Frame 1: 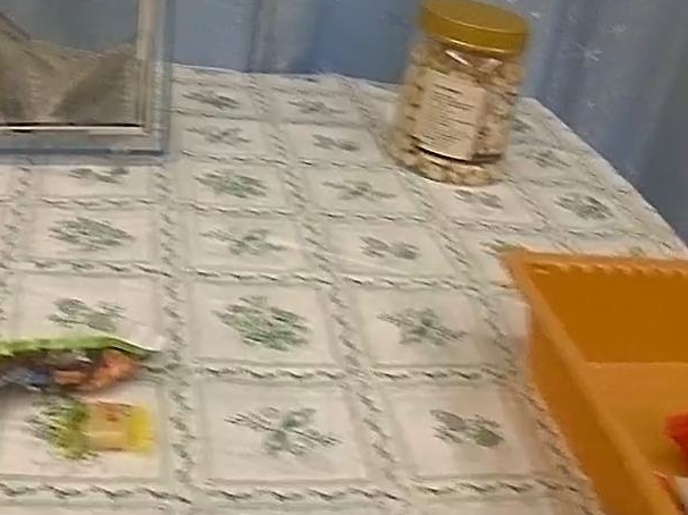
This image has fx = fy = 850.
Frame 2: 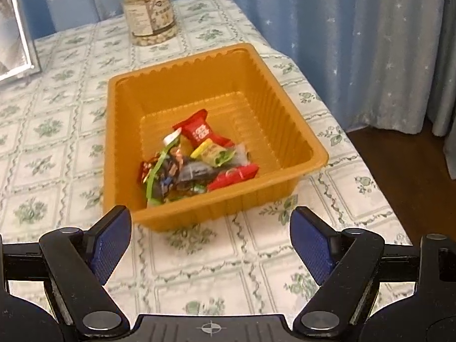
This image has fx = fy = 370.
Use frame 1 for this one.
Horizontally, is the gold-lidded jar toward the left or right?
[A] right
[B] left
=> [A]
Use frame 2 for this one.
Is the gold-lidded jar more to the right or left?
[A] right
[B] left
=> [B]
